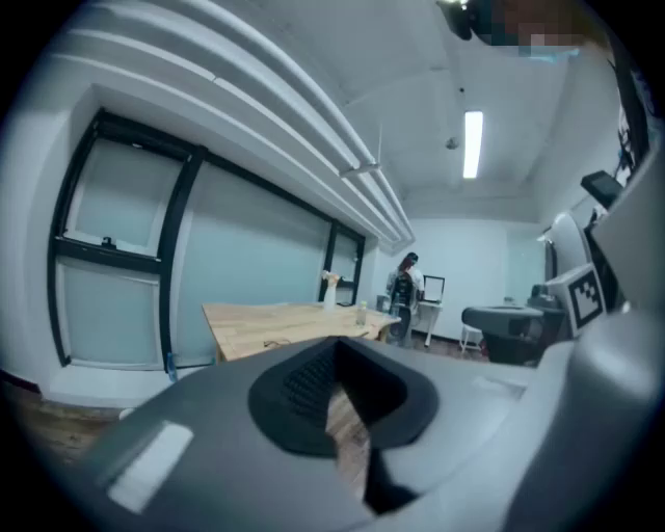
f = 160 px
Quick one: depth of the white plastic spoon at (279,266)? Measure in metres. This photo doesn't show any white plastic spoon.
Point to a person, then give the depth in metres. (404,286), 1.95 meters
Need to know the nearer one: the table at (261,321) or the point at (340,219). the table at (261,321)
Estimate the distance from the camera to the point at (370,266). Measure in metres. about 2.79 meters
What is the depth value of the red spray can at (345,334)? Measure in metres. No red spray can in view, so I can't say.
